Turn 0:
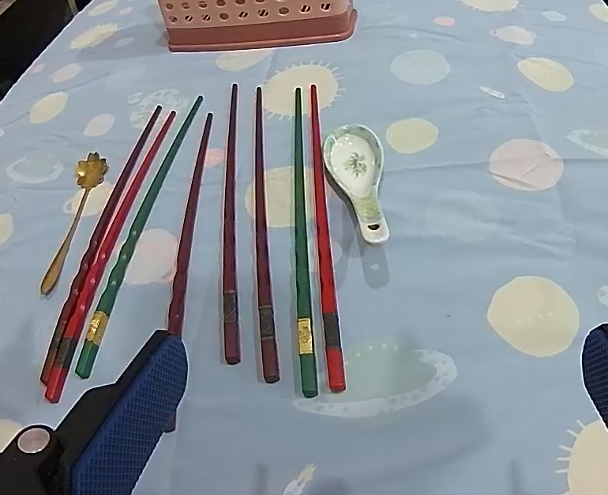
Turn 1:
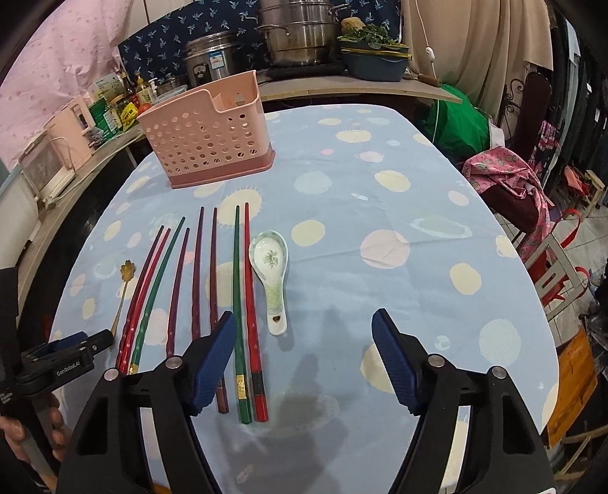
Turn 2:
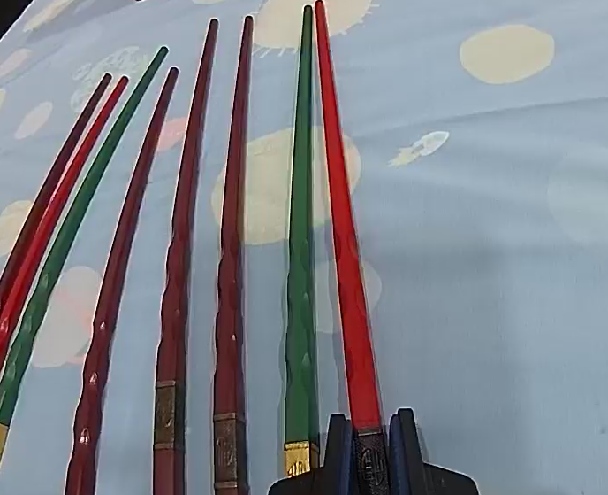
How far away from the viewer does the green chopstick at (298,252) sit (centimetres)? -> 16.2 cm.
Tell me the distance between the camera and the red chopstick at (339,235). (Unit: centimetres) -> 15.9 cm.
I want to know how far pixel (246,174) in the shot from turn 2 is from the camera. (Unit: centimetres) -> 19.2 cm.
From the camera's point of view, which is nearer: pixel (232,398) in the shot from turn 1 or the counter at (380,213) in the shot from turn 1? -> Pixel (232,398) in the shot from turn 1.
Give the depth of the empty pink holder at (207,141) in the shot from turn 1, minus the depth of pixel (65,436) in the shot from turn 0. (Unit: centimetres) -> 20.1 cm.
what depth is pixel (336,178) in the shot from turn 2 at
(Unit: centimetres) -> 17.2 cm.
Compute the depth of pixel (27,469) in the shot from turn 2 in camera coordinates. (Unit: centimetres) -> 15.6 cm.
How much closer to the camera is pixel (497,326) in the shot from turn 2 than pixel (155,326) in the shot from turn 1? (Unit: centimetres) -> 6.8 cm.
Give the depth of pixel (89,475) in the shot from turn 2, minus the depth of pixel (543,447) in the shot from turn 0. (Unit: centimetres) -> -4.0 cm.
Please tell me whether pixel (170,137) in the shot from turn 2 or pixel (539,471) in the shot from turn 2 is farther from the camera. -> Pixel (170,137) in the shot from turn 2.
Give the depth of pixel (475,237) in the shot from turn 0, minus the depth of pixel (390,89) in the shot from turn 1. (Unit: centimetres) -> -25.6 cm.
